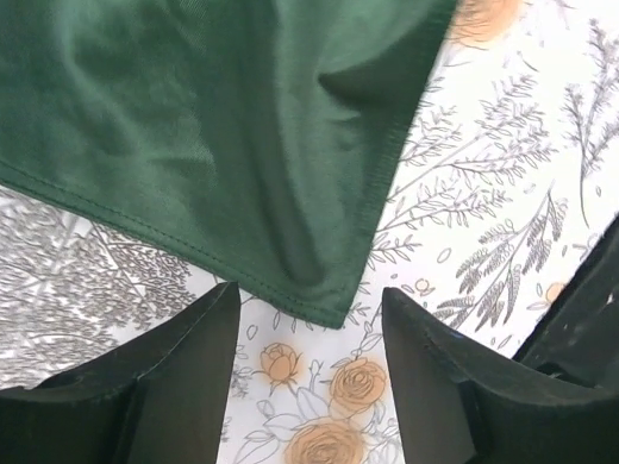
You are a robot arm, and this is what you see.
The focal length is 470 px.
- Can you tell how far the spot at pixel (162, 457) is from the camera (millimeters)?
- 78 mm
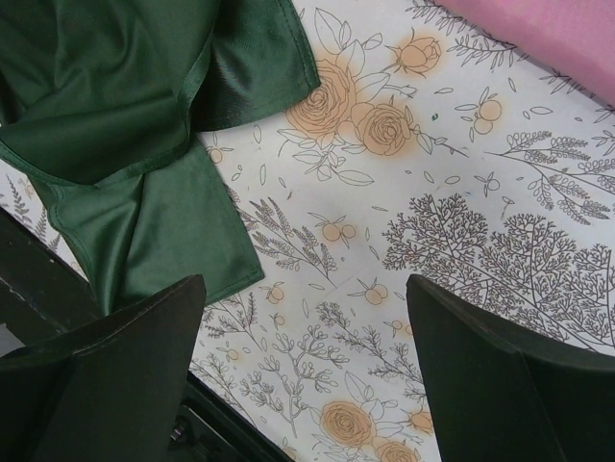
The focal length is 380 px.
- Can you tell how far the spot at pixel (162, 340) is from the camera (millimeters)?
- 108 mm
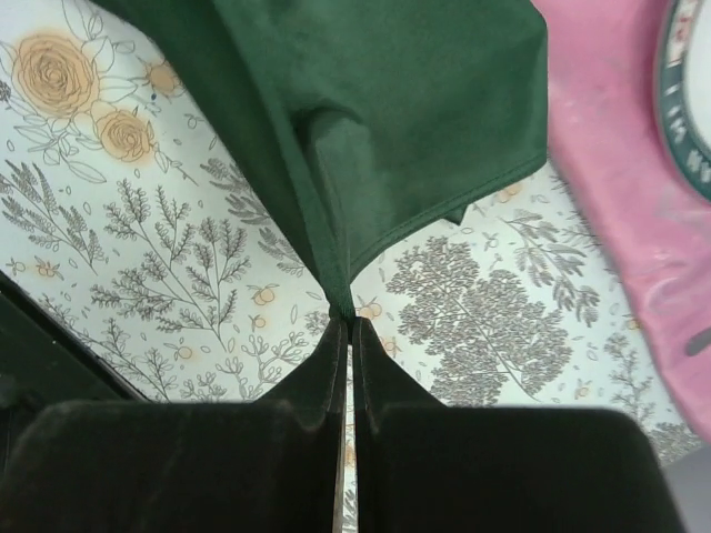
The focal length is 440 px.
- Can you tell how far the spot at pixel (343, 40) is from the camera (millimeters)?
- 171 mm
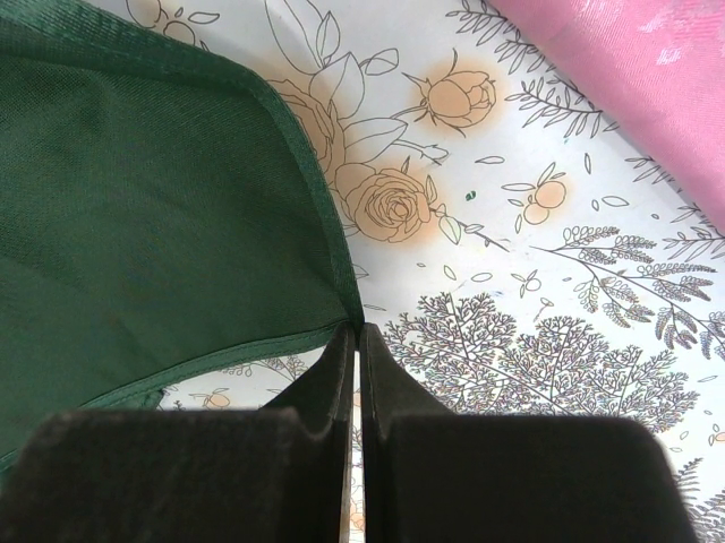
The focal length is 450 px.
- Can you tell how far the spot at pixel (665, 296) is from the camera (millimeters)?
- 169 mm
